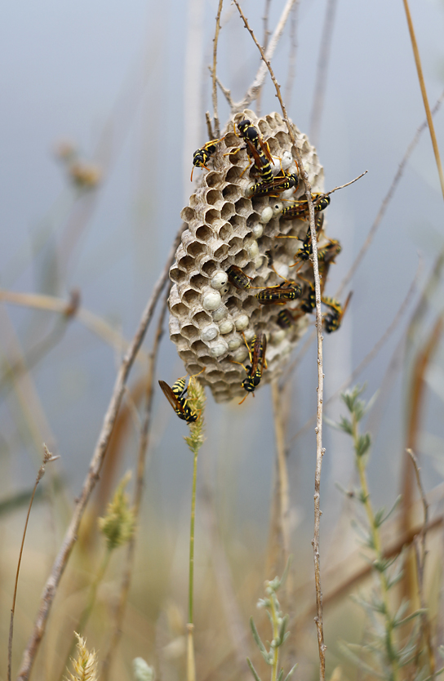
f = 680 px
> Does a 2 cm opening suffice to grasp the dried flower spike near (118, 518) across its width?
Yes
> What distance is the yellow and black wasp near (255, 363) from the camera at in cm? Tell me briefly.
The depth is 19.0 cm.
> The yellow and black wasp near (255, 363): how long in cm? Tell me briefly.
Probably 2.0 cm.
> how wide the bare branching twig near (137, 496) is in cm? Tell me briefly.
The bare branching twig near (137, 496): about 0.2 cm.
